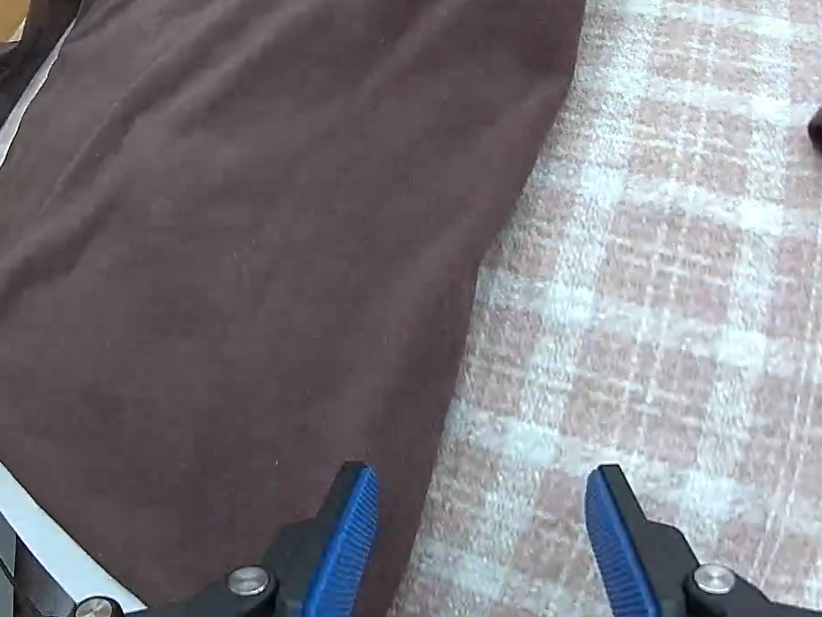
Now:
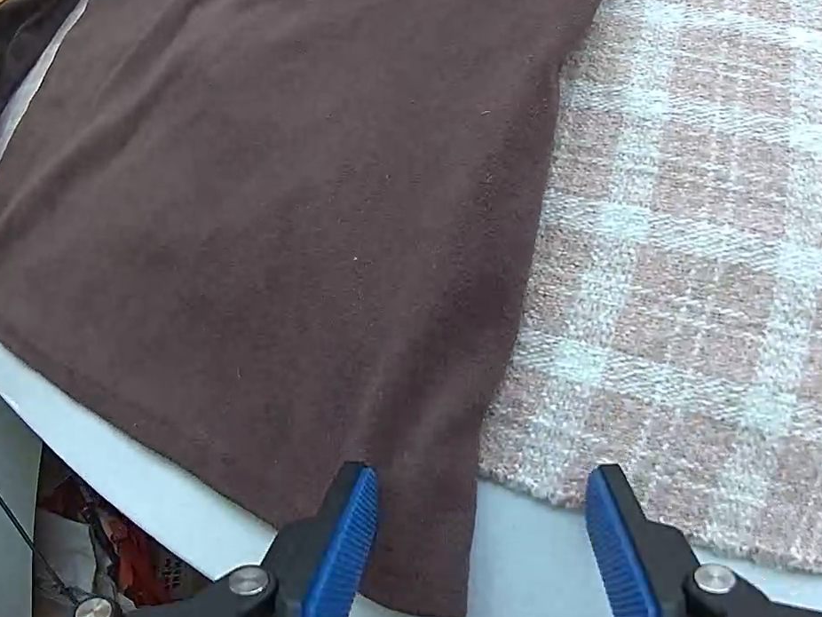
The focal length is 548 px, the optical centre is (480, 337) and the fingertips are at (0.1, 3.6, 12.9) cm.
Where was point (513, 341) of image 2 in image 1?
[420, 550]
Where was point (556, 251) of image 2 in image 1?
[464, 467]
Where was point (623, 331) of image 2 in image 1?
[521, 553]
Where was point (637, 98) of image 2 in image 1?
[559, 298]
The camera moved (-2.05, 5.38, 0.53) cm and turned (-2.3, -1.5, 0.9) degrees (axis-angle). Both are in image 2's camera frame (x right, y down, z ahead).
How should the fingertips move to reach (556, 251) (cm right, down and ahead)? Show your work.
Same point in image 1: (464, 467)
Lens distortion: small
With the camera's turn undone = (464, 467) rotated by (2.3, 1.5, -0.9) degrees = (480, 444)
Parallax in y = 444 − 251 = 193 px
Pixels from centre = 444 − 337 = 107 px
Depth = (focal length × move down − pixels from centre × move ahead) ÷ parallax = (548 × 5.38 − 107 × 0.53) ÷ 193 = (2948.24 − 56.71) ÷ 193 = 2891.53 ÷ 193 = 15.0 cm
Right of the camera = (x − centre x) × depth ÷ focal length = (556 − 480) × 15.0 ÷ 548 = 2.1 cm
Down from the camera = (y − centre y) × depth ÷ focal length = (251 − 337) × 15.0 ÷ 548 = -2.4 cm
Offset = (right, down, depth) − fingertips = (2.1, -2.4, 15.0) − (0.1, 3.6, 12.9) = (2.0, -6.0, 2.1) cm
Is that point where the fingertips would close? no
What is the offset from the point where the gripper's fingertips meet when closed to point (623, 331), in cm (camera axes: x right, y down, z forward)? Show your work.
Same point in image 1: (521, 553)
Lens distortion: small
With the camera's turn undone = (521, 553) rotated by (2.3, 1.5, -0.9) degrees = (538, 528)
Parallax in y = 528 − 331 = 197 px
Pixels from centre = 528 − 337 = 191 px
Depth = (focal length × move down − pixels from centre × move ahead) ÷ parallax = (548 × 5.38 − 191 × 0.53) ÷ 197 = (2948.24 − 101.23) ÷ 197 = 2847.01 ÷ 197 = 14.5 cm
Right of the camera = (x − centre x) × depth ÷ focal length = (623 − 480) × 14.5 ÷ 548 = 3.8 cm
Down from the camera = (y − centre y) × depth ÷ focal length = (331 − 337) × 14.5 ÷ 548 = -0.2 cm
Offset = (right, down, depth) − fingertips = (3.8, -0.2, 14.5) − (0.1, 3.6, 12.9) = (3.7, -3.8, 1.6) cm
Is that point where the fingertips would close? no
